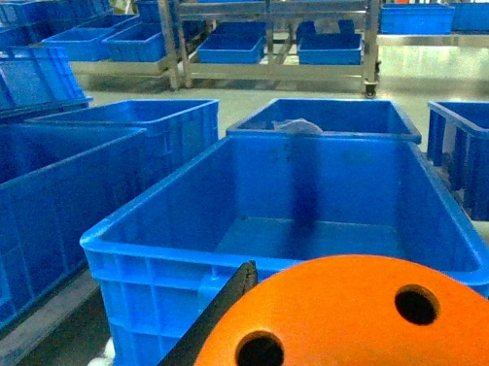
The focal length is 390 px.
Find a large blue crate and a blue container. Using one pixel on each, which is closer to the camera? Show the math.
Large blue crate: at (377, 119), depth: about 107.5 cm
Blue container: at (42, 183), depth: about 49.6 cm
Comparison: 49.6 < 107.5
Closer: blue container
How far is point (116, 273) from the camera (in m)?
0.31
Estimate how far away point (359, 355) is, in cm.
6.3
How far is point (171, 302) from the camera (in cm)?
31.2
